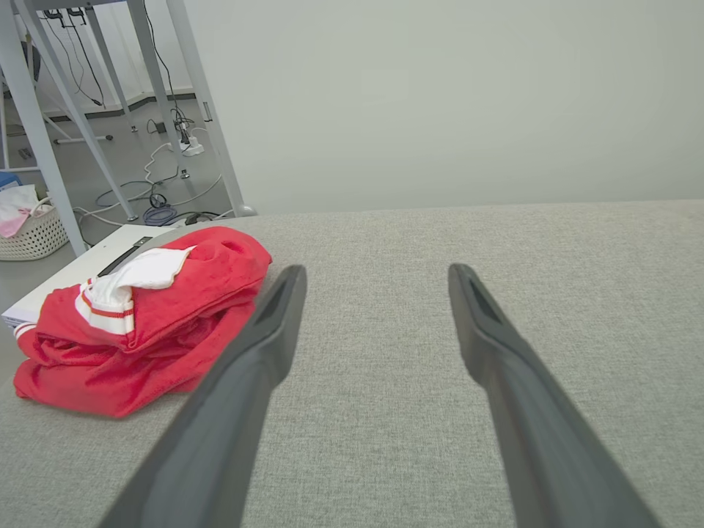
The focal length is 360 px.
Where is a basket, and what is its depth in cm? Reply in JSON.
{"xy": [41, 237], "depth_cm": 109.0}
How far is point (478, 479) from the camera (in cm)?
20.0
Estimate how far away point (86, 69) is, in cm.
223.2
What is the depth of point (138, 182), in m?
1.570
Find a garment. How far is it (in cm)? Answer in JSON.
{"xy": [103, 365], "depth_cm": 23.7}
